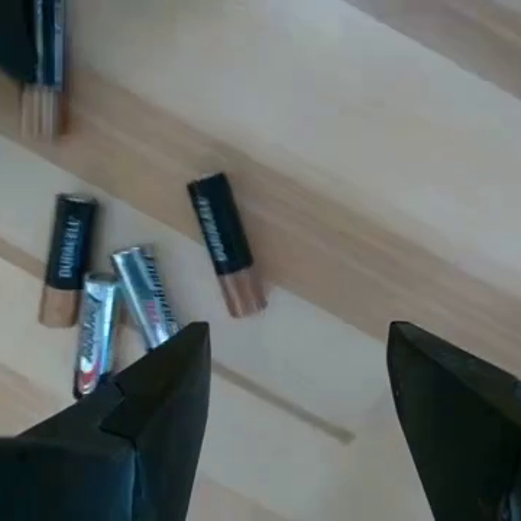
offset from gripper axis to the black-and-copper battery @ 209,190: 2.4 cm to the left, then 2.5 cm up
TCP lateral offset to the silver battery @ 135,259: 5.1 cm to the left
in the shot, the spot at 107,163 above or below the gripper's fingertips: above
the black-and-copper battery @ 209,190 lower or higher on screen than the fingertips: higher
